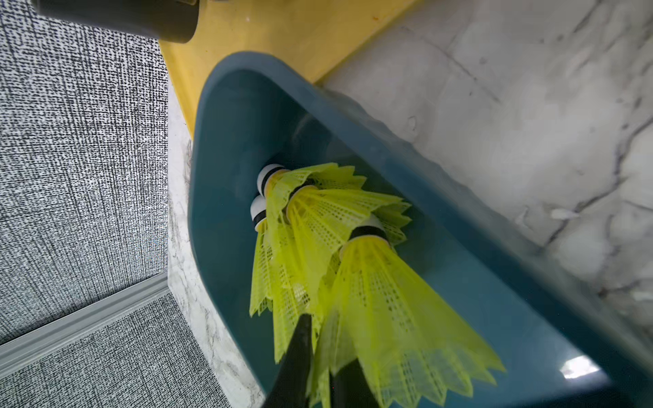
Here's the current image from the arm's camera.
**Question:** Pick the nearer of pixel [525, 188] and pixel [180, 282].
**Answer:** Pixel [525, 188].

**Question:** How far is it from pixel [111, 63] over to pixel [327, 207]? In meters, please.
**Answer:** Approximately 0.340 metres.

**Question:** Not the pixel distance, the real one: how far is pixel [492, 69] from pixel [525, 188]? In meters, please.
**Answer:** Approximately 0.046 metres.

**Question:** How far does the camera sit from pixel [492, 69]? In meters, please.
**Answer:** Approximately 0.089 metres.

